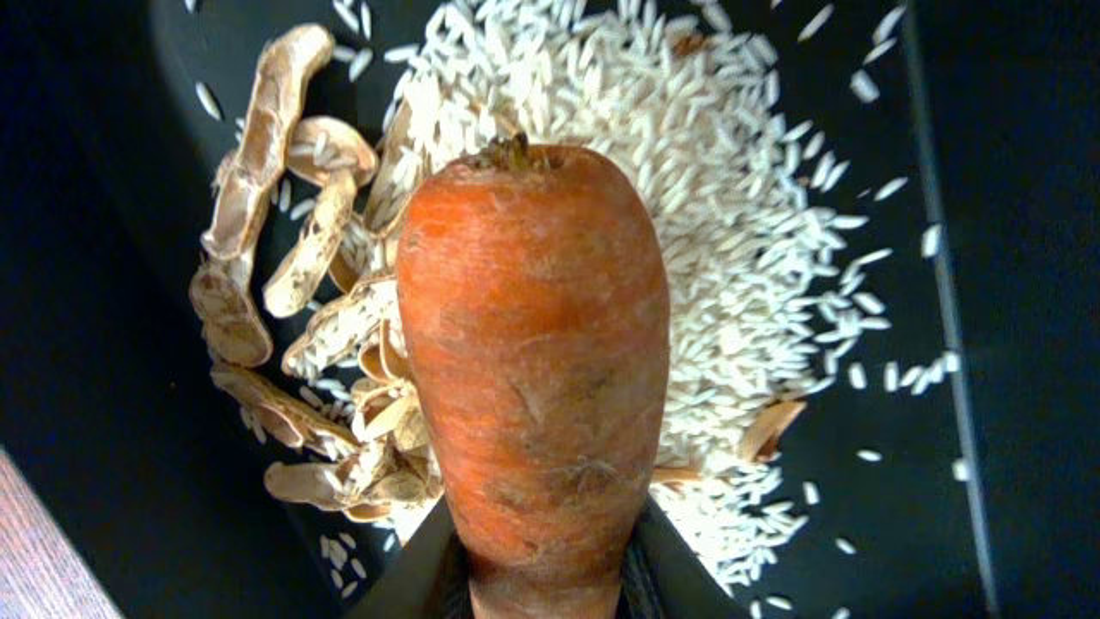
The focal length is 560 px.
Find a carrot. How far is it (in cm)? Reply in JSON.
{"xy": [533, 286], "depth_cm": 5.8}
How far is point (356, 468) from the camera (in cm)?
12.9
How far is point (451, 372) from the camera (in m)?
0.062
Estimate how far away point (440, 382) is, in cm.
6.4
